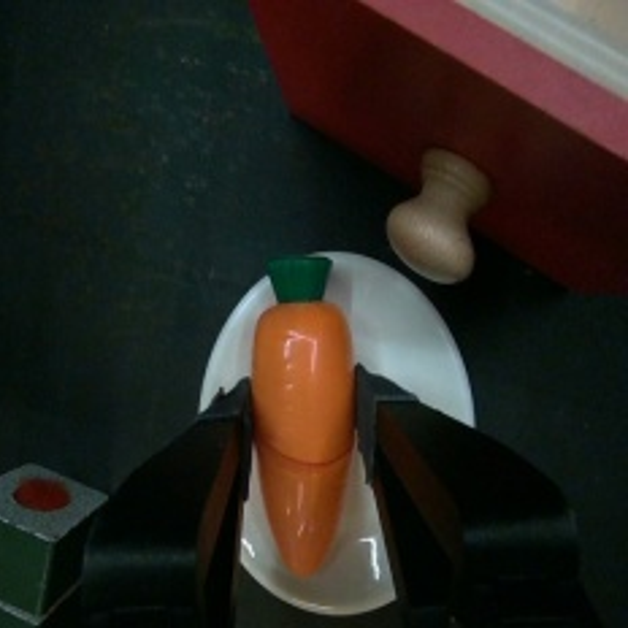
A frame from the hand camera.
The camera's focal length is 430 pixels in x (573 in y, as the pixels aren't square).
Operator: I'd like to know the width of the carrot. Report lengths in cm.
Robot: Something like 3.0 centimeters.
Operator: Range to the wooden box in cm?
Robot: Close to 7.5 centimeters.
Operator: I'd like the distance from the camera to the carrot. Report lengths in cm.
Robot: About 12.4 centimeters.
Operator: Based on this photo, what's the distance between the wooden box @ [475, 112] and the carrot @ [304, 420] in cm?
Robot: Approximately 7.4 centimeters.
